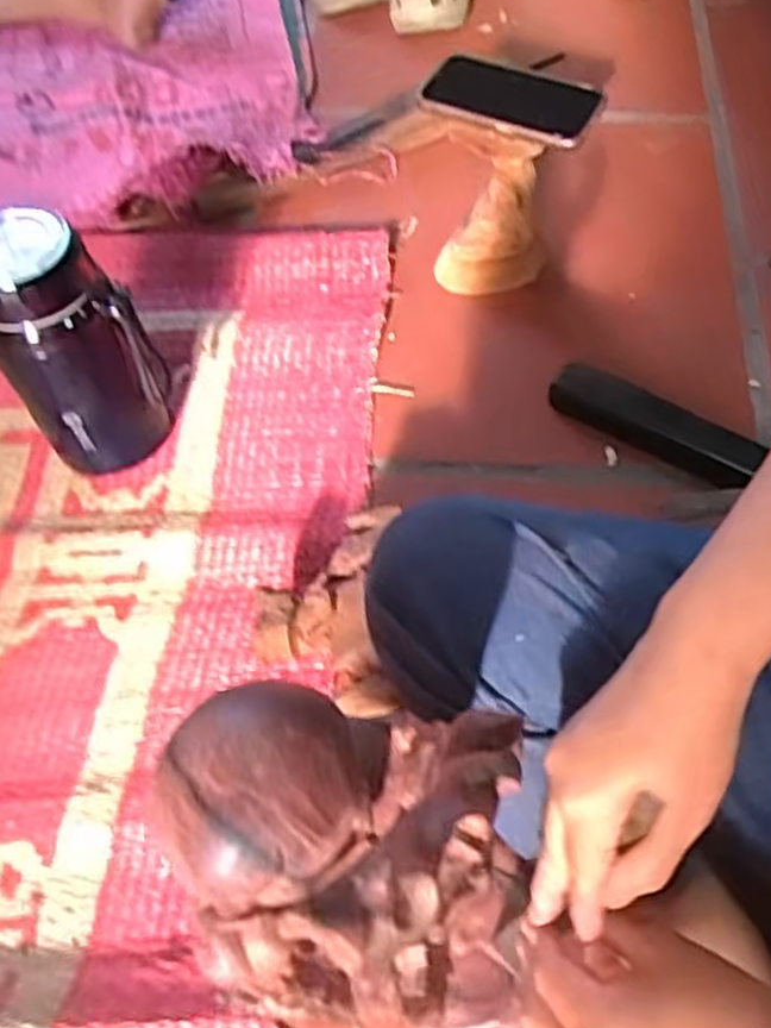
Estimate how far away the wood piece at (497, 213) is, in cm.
80.6
